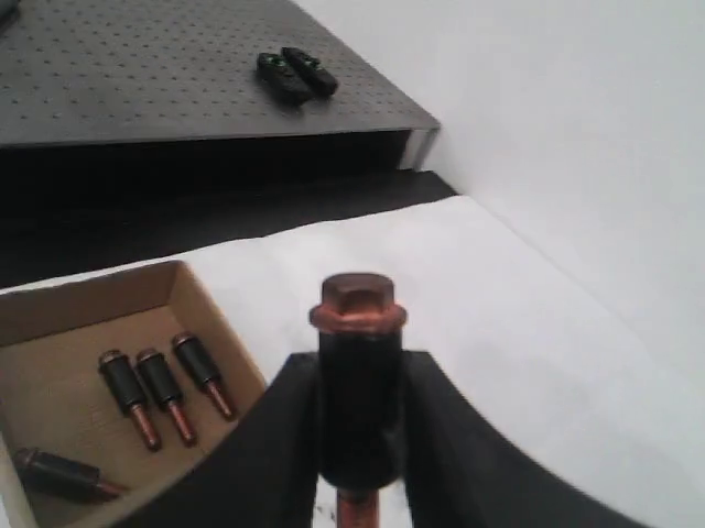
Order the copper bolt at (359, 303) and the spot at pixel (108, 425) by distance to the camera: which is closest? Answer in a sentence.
Of the copper bolt at (359, 303) and the spot at pixel (108, 425), the lower depth value goes to the copper bolt at (359, 303).
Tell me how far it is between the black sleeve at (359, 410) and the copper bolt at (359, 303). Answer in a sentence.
The copper bolt at (359, 303) lies at a distance from the black sleeve at (359, 410) of about 2.1 centimetres.
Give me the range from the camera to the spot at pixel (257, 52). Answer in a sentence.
The distance between the camera and the spot at pixel (257, 52) comes out to 65.3 centimetres.
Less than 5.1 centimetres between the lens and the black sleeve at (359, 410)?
no
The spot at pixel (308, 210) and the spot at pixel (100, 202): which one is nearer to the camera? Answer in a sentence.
Of the spot at pixel (308, 210) and the spot at pixel (100, 202), nearest the camera position is the spot at pixel (100, 202).
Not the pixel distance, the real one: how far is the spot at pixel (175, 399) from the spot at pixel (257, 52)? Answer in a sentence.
A straight line from the spot at pixel (175, 399) to the spot at pixel (257, 52) would be 44.9 centimetres long.
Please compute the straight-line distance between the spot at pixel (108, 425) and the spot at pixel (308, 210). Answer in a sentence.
The direct distance between the spot at pixel (108, 425) and the spot at pixel (308, 210) works out to 29.3 centimetres.
